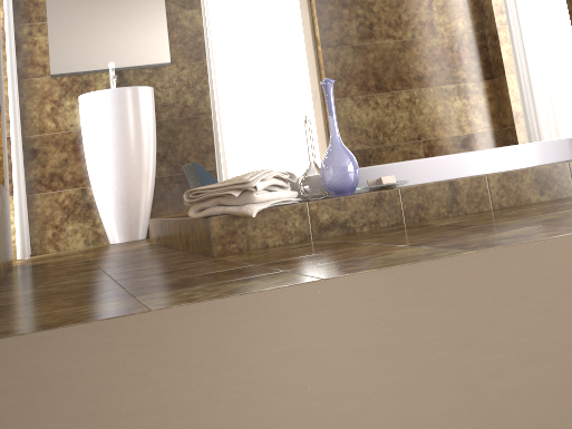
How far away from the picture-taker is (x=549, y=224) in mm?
2485

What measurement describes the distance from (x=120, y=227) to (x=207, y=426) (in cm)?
525

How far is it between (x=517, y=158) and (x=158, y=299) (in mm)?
1996

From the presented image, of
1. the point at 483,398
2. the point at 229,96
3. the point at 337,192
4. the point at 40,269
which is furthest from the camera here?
the point at 229,96

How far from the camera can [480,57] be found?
6998 mm

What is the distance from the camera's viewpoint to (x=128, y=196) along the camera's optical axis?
6.04 m

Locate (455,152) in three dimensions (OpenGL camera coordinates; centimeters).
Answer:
(119, 42, -694)

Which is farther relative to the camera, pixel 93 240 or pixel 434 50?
pixel 434 50

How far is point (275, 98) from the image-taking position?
21.6 ft

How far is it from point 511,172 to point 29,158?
3.64 meters

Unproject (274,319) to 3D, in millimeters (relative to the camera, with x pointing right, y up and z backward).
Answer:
(-15, -146, -1542)

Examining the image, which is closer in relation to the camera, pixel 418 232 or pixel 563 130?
pixel 418 232

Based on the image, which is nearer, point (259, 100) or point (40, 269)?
point (40, 269)

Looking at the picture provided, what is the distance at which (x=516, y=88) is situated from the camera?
6842 mm

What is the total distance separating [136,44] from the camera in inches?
253

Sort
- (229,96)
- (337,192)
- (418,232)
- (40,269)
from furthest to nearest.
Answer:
(229,96), (40,269), (337,192), (418,232)

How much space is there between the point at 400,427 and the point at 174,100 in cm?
582

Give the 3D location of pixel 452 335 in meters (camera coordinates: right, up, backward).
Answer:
(0.19, -0.13, -1.16)

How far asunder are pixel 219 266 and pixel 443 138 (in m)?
4.36

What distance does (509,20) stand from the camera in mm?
6511

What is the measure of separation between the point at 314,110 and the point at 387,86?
1.77ft

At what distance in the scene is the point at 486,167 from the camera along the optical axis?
12.1ft

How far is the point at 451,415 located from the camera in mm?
813
